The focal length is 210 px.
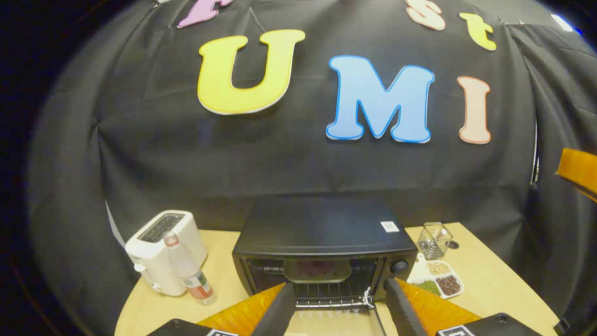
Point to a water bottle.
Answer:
(187, 275)

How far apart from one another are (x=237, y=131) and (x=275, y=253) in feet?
1.393

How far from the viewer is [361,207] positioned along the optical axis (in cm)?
47.9

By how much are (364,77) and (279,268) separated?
2.099 feet

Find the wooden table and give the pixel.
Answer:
(505, 293)

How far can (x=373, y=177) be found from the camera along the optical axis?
0.627 metres

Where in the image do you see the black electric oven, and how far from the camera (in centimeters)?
[322, 230], 38.5 centimeters

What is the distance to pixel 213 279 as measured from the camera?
0.449 meters

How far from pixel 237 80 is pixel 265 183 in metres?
0.374

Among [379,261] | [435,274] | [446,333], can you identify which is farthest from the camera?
[435,274]

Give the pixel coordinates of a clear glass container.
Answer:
[436, 240]

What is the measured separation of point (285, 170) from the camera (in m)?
0.633

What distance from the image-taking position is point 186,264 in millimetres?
329

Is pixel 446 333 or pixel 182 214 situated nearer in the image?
pixel 446 333

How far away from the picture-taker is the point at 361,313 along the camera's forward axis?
32.9 cm

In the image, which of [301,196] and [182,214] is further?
[301,196]

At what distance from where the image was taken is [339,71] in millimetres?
553

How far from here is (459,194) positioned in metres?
0.626

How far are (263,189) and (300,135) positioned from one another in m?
0.219

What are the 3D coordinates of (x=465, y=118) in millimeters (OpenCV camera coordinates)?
(578, -225, 551)

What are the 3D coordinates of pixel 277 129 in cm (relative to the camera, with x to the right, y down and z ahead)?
(-6.3, -12.8, 60.0)

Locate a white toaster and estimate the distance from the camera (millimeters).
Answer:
(161, 249), 360 millimeters
